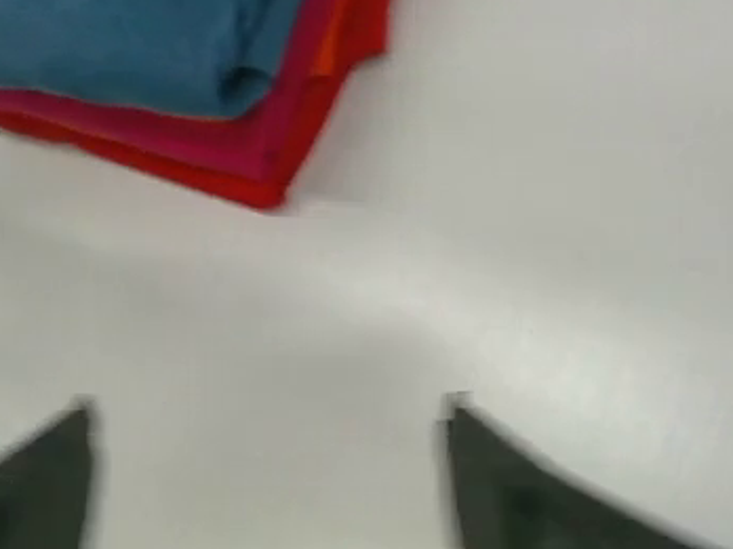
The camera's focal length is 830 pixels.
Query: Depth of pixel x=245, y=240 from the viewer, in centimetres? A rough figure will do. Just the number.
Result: 40
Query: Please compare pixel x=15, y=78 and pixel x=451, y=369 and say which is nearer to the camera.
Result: pixel x=451, y=369
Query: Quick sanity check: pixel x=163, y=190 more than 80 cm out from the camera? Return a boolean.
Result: false
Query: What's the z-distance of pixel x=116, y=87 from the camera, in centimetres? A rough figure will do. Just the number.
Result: 37
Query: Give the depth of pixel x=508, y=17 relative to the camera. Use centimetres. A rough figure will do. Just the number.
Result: 37
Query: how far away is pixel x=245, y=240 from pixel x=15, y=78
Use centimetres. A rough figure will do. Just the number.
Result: 14
